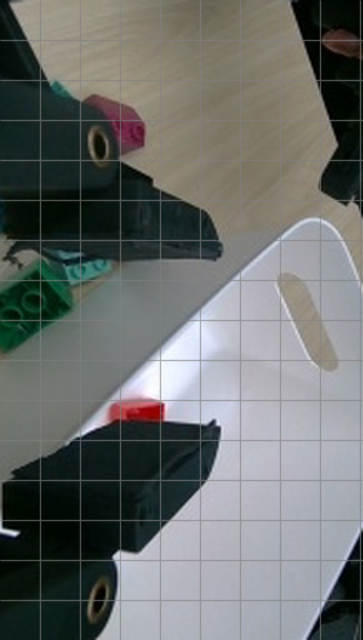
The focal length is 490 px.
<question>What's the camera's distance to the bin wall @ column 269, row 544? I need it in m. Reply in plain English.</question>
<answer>It's 0.309 metres away.</answer>
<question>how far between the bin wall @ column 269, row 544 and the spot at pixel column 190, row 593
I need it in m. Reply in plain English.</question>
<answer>It's about 0.057 metres.</answer>
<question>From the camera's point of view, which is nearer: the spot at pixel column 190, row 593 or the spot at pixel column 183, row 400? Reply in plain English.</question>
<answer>The spot at pixel column 190, row 593.</answer>
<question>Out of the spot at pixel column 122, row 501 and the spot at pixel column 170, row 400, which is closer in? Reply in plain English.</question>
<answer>The spot at pixel column 122, row 501 is nearer.</answer>
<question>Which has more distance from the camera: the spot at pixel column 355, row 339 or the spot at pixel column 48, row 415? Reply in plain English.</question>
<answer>That's the spot at pixel column 355, row 339.</answer>
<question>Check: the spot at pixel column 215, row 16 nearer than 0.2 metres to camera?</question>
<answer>No.</answer>
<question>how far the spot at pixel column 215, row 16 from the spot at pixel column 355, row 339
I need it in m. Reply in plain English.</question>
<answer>0.293 metres or so.</answer>
